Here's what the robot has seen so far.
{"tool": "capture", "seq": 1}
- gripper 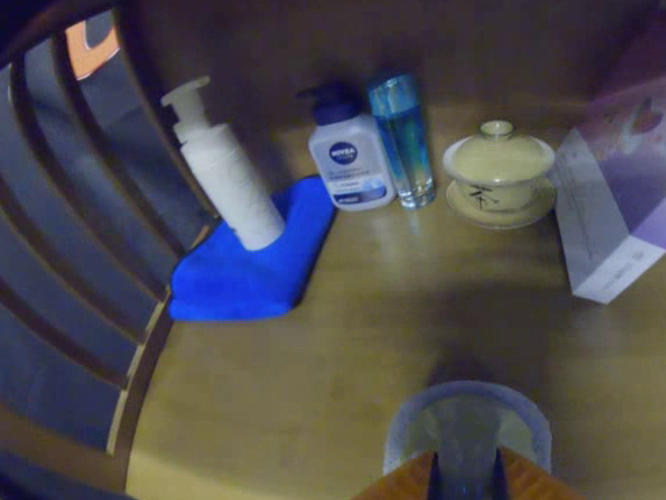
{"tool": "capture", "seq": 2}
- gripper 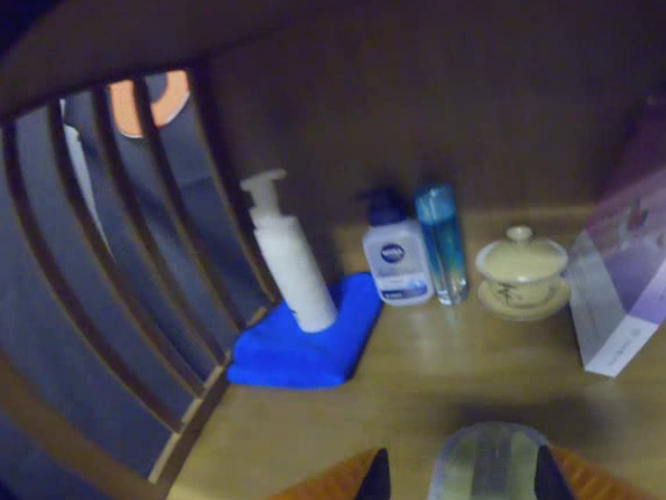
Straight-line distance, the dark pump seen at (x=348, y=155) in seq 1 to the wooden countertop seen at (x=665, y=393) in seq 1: 28.9 cm.
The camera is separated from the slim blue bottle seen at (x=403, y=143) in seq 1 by 26.4 cm.
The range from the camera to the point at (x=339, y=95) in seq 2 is 32.0 cm.
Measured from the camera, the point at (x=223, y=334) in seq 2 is 37.3 cm away.
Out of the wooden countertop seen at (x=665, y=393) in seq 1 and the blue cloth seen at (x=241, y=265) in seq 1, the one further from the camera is the blue cloth.
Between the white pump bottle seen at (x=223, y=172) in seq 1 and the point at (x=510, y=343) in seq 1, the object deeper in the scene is the white pump bottle seen at (x=223, y=172) in seq 1.
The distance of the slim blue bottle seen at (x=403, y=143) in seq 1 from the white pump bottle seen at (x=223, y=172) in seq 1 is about 13.8 cm.
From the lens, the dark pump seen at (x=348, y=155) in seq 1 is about 29.0 cm away.
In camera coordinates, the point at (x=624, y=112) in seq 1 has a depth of 16.9 cm.
